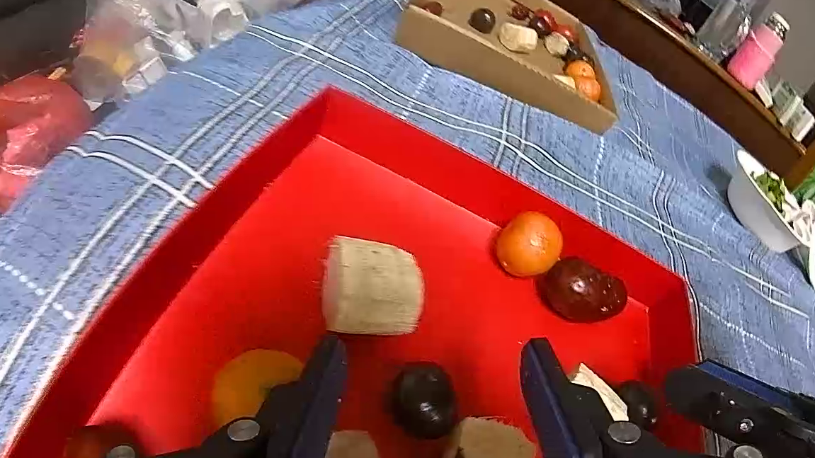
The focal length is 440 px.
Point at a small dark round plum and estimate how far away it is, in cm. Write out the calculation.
Position in the image: (423, 398)
Opposite edges: (389, 404), (456, 397)
Size in pixels = sqrt((456 - 389)^2 + (404 - 397)^2) = 67 px
Physical size ≈ 2.2 cm
Distance = focal length * physical size / size in pixels = 440 * 2.2 / 67 = 14.4 cm
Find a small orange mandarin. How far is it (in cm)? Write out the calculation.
Position in the image: (528, 243)
Opposite edges: (504, 270), (553, 221)
Size in pixels = sqrt((553 - 504)^2 + (270 - 221)^2) = 69 px
Physical size ≈ 3.4 cm
Distance = focal length * physical size / size in pixels = 440 * 3.4 / 69 = 21.7 cm
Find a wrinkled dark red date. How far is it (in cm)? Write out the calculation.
Position in the image: (583, 289)
Opposite edges: (565, 320), (595, 266)
Size in pixels = sqrt((595 - 565)^2 + (320 - 266)^2) = 62 px
Physical size ≈ 3.0 cm
Distance = focal length * physical size / size in pixels = 440 * 3.0 / 62 = 21.3 cm
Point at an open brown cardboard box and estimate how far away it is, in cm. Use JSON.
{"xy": [461, 49], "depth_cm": 32.0}
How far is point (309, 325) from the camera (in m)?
0.16
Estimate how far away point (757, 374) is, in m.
0.25
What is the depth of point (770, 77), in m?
0.78
